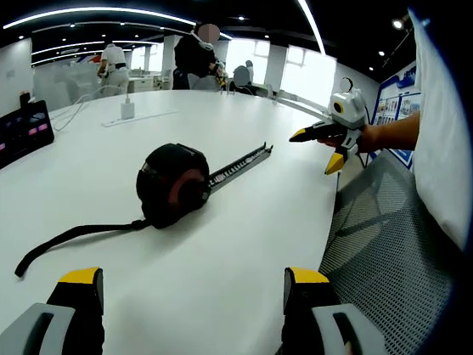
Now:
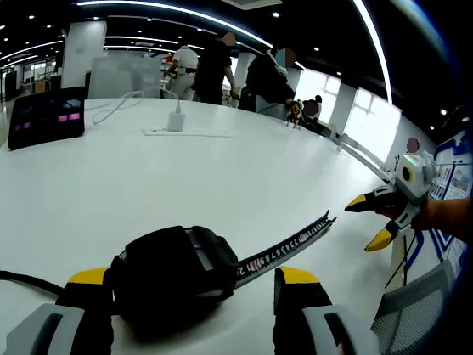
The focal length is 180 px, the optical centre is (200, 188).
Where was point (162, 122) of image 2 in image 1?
[116, 114]
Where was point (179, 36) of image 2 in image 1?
[103, 35]
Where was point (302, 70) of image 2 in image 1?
[229, 40]
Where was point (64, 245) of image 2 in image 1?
[83, 207]
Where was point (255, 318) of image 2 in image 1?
[233, 207]
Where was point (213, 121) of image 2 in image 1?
[158, 104]
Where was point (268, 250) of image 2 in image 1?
[225, 168]
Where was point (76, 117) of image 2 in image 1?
[44, 127]
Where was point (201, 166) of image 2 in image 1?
[159, 136]
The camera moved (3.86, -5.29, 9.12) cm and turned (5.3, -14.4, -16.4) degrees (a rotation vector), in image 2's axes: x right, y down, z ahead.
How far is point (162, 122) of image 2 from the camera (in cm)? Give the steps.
In image 1: (116, 114)
Lens distortion: too large to triangulate
Depth by eye ~ 53.2 cm
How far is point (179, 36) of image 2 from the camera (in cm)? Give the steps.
In image 1: (103, 35)
Lens distortion: too large to triangulate
Depth by eye ~ 409.9 cm
